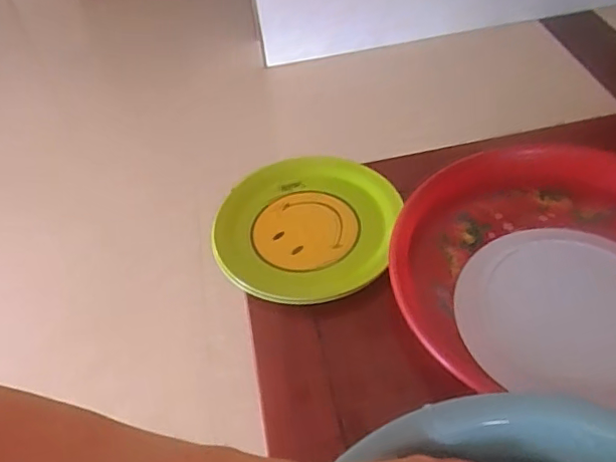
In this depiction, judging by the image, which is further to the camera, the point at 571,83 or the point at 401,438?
the point at 571,83

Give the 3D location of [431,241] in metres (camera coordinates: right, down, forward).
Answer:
(0.121, 0.010, 0.558)

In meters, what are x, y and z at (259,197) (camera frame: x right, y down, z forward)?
(-0.053, -0.037, 0.626)

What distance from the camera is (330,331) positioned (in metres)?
0.520

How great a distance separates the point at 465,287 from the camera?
0.531 m

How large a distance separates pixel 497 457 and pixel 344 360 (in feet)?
0.591

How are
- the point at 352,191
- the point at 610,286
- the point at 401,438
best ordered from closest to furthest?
the point at 401,438
the point at 610,286
the point at 352,191

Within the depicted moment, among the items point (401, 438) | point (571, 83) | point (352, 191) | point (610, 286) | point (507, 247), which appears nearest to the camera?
point (401, 438)

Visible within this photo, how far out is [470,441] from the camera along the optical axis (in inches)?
13.76

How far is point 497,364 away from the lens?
0.494 meters

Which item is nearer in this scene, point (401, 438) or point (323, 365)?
point (401, 438)

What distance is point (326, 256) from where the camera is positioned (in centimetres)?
57.2

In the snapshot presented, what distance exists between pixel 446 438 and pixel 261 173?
37.8 cm

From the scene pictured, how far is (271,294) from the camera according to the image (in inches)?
21.42

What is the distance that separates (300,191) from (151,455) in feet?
1.263

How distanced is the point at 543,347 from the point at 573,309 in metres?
0.043

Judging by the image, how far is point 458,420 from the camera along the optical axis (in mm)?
349

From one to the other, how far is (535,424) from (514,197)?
297 mm

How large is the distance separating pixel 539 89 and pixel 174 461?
223.9 cm

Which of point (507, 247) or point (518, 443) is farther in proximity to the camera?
point (507, 247)

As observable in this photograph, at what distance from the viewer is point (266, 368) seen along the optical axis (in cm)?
50.8

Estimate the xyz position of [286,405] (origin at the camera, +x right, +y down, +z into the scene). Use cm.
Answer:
(-1.8, 15.1, 49.3)

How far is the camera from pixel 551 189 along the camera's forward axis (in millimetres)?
594
